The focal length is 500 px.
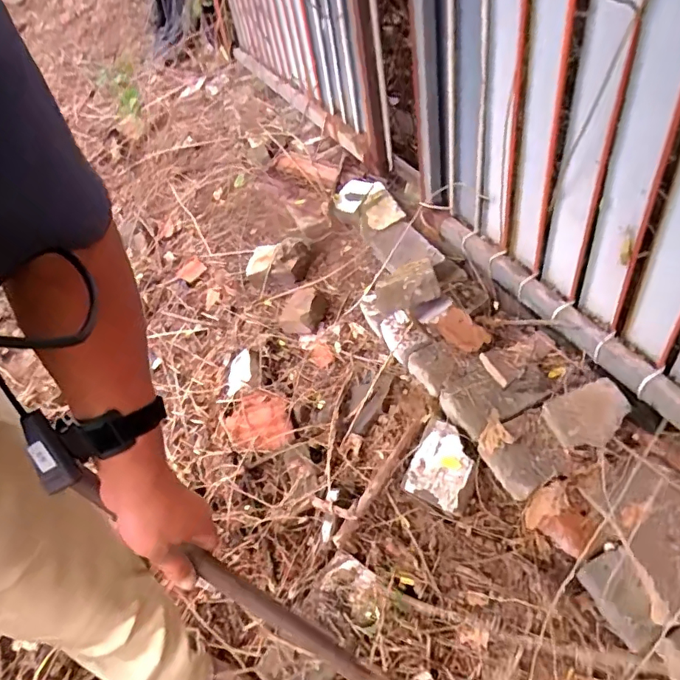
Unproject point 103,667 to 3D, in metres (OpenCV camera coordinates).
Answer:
(-0.323, 0.448, 0.682)

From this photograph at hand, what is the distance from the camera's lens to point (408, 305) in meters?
0.958

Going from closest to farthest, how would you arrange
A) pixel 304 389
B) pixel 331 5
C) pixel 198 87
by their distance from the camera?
pixel 304 389, pixel 331 5, pixel 198 87

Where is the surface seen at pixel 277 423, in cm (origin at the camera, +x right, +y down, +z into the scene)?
(-14.3, 19.2, 114.5)

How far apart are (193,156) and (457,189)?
1.432 meters

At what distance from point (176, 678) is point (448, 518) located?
0.504m

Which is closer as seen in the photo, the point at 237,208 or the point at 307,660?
the point at 307,660

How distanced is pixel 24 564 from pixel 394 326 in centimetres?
82.2

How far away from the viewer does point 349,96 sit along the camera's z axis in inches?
60.53

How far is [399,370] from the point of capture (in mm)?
1127

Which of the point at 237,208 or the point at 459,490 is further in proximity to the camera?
the point at 237,208

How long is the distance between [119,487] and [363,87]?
1.304 meters

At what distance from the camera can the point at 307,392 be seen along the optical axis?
47.04 inches

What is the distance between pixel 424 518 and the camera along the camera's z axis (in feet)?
3.063

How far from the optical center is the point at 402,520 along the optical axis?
0.949m

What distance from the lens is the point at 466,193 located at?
3.811ft

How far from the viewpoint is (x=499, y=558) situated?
0.840m

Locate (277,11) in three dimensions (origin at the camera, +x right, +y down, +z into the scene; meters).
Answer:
(-0.240, -1.265, 1.923)

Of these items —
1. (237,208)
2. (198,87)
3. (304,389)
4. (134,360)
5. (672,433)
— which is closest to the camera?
(134,360)

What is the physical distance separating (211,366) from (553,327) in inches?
34.43

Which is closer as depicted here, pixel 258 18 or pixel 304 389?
pixel 304 389

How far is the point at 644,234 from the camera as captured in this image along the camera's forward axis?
747mm

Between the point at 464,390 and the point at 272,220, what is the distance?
96.6 centimetres
